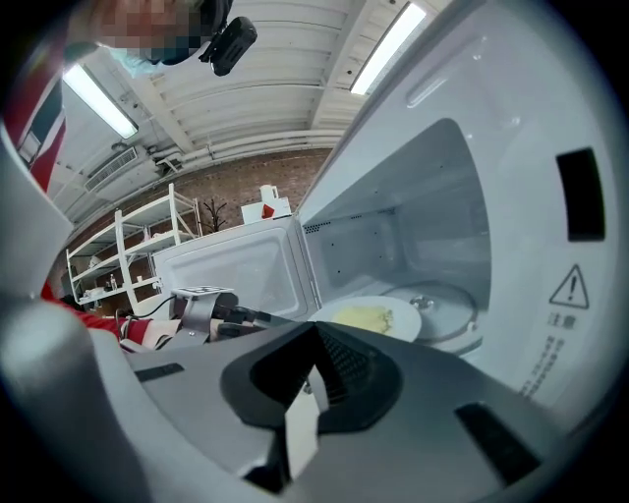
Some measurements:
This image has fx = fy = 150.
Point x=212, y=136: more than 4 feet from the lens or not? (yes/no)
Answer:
Yes.
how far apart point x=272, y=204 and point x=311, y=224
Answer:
4.1 feet.
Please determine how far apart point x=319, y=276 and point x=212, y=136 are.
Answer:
8.1 feet.
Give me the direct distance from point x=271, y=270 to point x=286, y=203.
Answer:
4.2 feet.
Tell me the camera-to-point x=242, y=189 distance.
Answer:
6.2 feet.
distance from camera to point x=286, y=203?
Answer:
4.8 feet.
